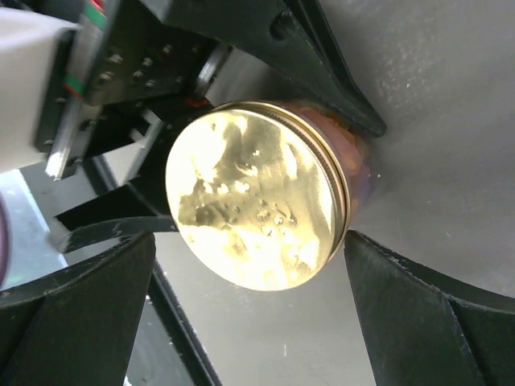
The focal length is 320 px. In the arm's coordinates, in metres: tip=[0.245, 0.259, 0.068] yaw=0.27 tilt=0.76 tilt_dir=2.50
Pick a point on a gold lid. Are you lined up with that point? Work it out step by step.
Gold lid: pixel (256, 201)
Where the gripper would land if lowered straight down: (249, 238)
Offset right in the picture ~ 0.011 m
Offset up in the picture ~ 0.023 m
Picture right, in the arm's axes = (cos(yaw), sin(yaw)) = (cos(0.27), sin(0.27)) = (0.964, 0.267)
Picture up, in the arm's axes = (-sin(yaw), cos(yaw)) = (-0.267, 0.964)
Move = offset right * picture right + offset up * picture up = 0.011 * (0.964, 0.267) + 0.023 * (-0.267, 0.964) = (0.004, 0.025) m
New position = tip + move = (0.245, 0.259) + (0.004, 0.025) = (0.249, 0.284) m
Distance to move = sqrt(0.004**2 + 0.025**2) = 0.025 m
Lined up (within 0.02 m)? 0.025 >= 0.02, so no
